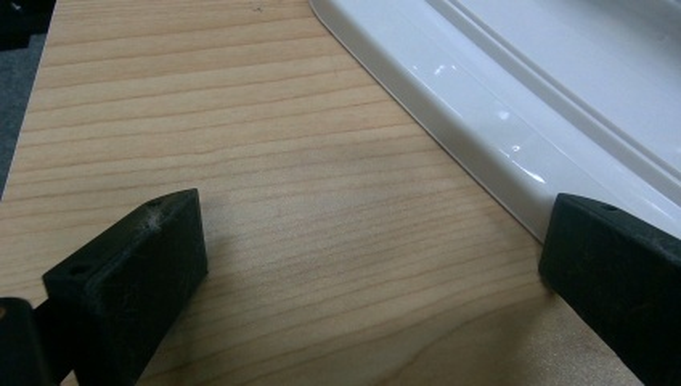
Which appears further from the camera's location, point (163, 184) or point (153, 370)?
point (163, 184)

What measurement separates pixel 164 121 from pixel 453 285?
0.348ft

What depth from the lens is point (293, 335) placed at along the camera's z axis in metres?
0.090

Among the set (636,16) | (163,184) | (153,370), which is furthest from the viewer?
(636,16)

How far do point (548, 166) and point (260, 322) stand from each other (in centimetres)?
8.6

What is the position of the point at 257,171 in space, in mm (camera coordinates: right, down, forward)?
(-26, -7, 110)

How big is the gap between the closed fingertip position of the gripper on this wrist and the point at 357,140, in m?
0.024

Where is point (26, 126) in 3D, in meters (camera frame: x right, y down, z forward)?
(-0.105, -0.022, 0.116)

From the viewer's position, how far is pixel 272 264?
9.8 centimetres

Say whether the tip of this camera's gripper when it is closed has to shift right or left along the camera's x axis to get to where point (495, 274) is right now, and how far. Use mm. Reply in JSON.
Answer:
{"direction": "right", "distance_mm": 33}

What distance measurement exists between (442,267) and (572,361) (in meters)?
0.038

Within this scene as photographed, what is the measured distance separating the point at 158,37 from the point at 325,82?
0.069 meters

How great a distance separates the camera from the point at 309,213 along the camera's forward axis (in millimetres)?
104

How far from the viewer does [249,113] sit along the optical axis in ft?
0.391

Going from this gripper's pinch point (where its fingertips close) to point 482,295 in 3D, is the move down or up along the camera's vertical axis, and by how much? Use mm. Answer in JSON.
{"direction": "down", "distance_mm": 21}

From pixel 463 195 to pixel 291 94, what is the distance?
0.221ft

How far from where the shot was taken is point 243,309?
0.092m

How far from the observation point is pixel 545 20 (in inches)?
5.39

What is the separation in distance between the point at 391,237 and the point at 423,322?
0.024 metres

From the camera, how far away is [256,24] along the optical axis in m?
0.137

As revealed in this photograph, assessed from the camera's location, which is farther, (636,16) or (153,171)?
(636,16)

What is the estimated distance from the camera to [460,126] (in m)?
0.109

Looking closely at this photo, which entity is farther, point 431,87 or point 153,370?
point 431,87

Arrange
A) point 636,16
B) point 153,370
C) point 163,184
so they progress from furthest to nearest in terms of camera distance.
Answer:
point 636,16 → point 163,184 → point 153,370

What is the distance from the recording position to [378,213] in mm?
104

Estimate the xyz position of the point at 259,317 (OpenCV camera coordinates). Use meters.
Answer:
(-0.021, 0.033, 0.091)

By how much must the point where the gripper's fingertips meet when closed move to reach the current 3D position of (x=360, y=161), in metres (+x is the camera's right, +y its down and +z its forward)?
(-0.004, -0.017, -0.001)
